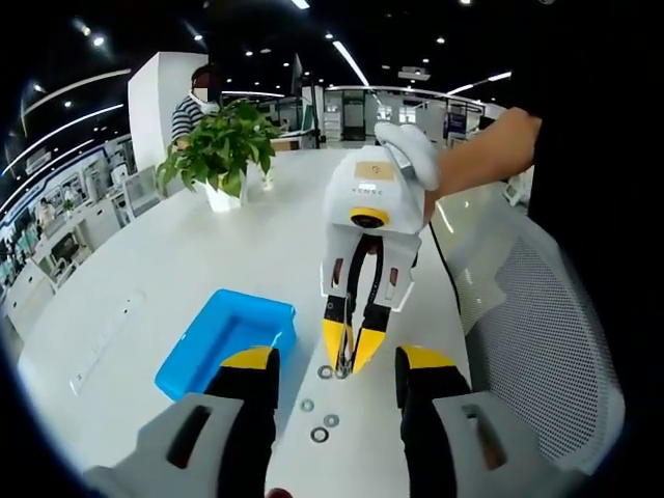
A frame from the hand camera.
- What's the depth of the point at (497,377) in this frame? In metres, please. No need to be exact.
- I'd estimate 0.18 metres.
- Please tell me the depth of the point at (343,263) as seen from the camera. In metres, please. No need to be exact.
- 0.19 metres, roughly.
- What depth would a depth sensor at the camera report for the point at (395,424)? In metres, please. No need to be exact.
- Maybe 0.17 metres.
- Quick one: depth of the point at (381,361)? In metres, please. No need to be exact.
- Roughly 0.24 metres.
